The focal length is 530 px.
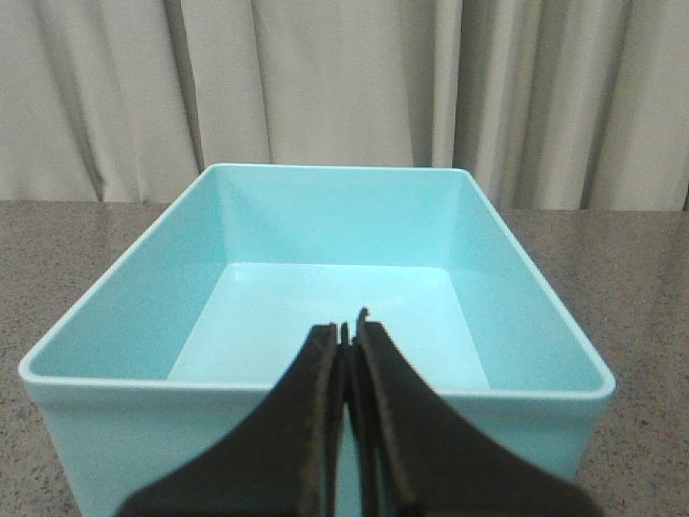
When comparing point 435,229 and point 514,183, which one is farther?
point 514,183

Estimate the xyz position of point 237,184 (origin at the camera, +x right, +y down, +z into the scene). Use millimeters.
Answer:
(-101, -47, 495)

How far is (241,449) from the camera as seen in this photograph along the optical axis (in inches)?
2.72

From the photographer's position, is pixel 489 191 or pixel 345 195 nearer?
pixel 345 195

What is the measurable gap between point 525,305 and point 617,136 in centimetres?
49.4

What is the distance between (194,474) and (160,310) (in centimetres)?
30.8

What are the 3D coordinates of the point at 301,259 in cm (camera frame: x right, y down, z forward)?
(-4.3, 2.4, 52.2)

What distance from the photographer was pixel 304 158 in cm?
68.9

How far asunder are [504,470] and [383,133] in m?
0.615

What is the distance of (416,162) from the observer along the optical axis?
0.694 m

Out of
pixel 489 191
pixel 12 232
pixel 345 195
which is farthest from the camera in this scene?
pixel 489 191

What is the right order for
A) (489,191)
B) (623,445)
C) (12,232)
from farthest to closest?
1. (489,191)
2. (12,232)
3. (623,445)

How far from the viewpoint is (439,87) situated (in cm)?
64.6

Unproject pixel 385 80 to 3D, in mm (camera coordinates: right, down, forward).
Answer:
(48, -184, 632)

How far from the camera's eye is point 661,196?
2.282ft

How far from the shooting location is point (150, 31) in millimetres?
599

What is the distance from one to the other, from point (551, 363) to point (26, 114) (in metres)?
0.653

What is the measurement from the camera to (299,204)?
1.638 ft

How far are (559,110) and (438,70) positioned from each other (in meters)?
0.165

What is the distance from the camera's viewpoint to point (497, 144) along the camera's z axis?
0.681 meters

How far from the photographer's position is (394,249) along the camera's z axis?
1.686 ft

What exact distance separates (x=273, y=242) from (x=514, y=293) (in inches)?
10.28

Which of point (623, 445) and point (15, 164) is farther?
point (15, 164)
